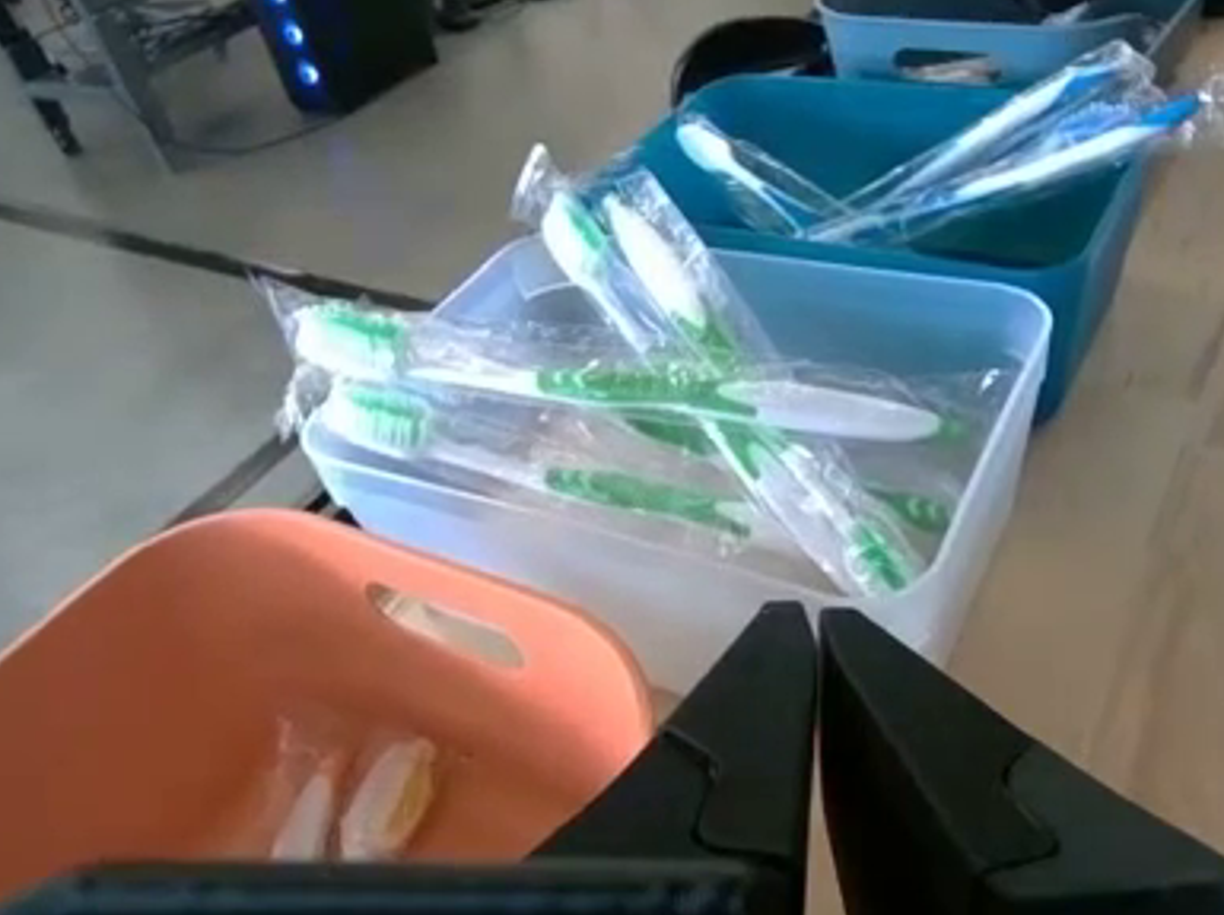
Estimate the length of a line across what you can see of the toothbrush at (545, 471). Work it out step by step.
Actual size ≈ 12.8 cm
Edge pixels: (330, 402), (769, 543)
Size in the image = sqrt((769 - 330)^2 + (543 - 402)^2) = 461 px
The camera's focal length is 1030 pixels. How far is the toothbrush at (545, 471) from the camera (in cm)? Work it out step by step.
Depth = focal length * actual size / size in the image = 1030 * 12.8 / 461 = 28.6 cm
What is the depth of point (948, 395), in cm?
29.7
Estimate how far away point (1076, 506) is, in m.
0.32
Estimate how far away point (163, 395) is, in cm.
224.7
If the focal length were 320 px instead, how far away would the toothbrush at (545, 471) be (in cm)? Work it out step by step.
Depth = focal length * actual size / size in the image = 320 * 12.8 / 461 = 8.9 cm
